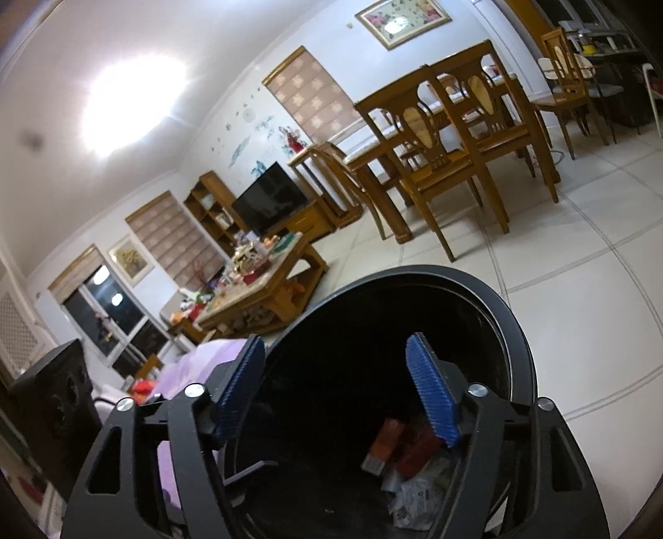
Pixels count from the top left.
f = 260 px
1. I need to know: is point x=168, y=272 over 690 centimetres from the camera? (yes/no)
No
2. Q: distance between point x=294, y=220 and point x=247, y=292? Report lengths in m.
1.865 metres
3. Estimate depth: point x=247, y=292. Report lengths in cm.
197.5 centimetres
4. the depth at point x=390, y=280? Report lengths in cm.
25.5 centimetres
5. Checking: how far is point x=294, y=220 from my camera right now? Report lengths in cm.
358.0 centimetres
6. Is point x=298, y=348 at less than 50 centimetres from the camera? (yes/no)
Yes
